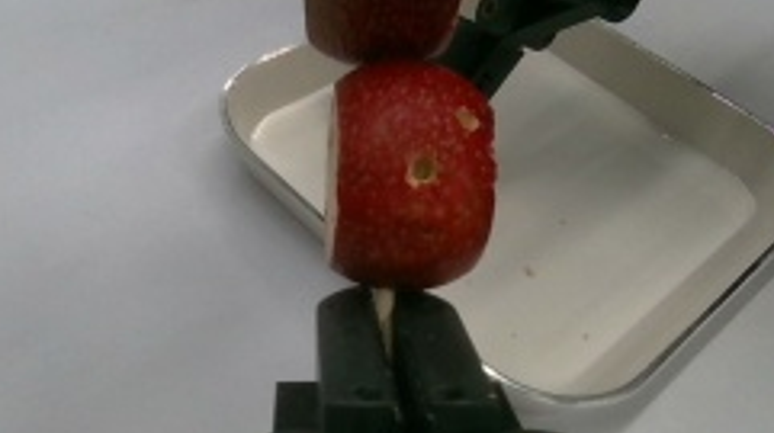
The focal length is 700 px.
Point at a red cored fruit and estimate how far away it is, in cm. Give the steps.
Location: (409, 158)
Edges: (412, 62), (412, 287)
Size in the image = 287 − 62 = 225 px
Physical size ≈ 3.0 cm
Depth = focal length × physical size ÷ size in the image = 700 × 3.0 ÷ 225 = 9.3 cm
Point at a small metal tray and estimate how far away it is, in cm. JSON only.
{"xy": [656, 190], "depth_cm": 23.2}
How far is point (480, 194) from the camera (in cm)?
9.1
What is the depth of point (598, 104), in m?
0.255
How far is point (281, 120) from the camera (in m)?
0.235
